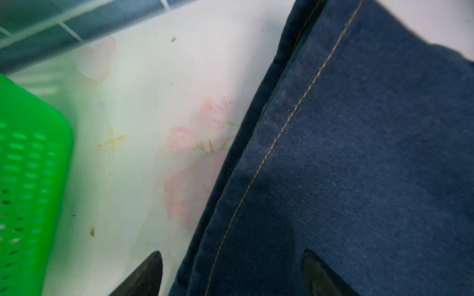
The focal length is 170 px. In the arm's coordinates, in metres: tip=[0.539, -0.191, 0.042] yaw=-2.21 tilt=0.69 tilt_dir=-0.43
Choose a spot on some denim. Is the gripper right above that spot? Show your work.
Denim: at (359, 153)
Spot straight below the gripper: (232, 251)
Gap right in the image ~ 0.077 m
Gap up in the image ~ 0.054 m
Image right, in the arm's axes = (cos(yaw), sin(yaw)) = (cos(-2.21), sin(-2.21)) = (-0.597, -0.803)
Image up, in the arm's axes = (-sin(yaw), cos(yaw)) = (0.803, -0.597)
Move = gap right * image right + gap up * image up = 0.077 * (-0.597, -0.803) + 0.054 * (0.803, -0.597) = (-0.003, -0.094) m
Goal = tip + move = (0.539, -0.191) + (-0.003, -0.094) = (0.536, -0.285) m
Distance to move = sqrt((-0.003)**2 + (-0.094)**2) = 0.094 m
Lined up (within 0.02 m)? 0.094 >= 0.02, so no
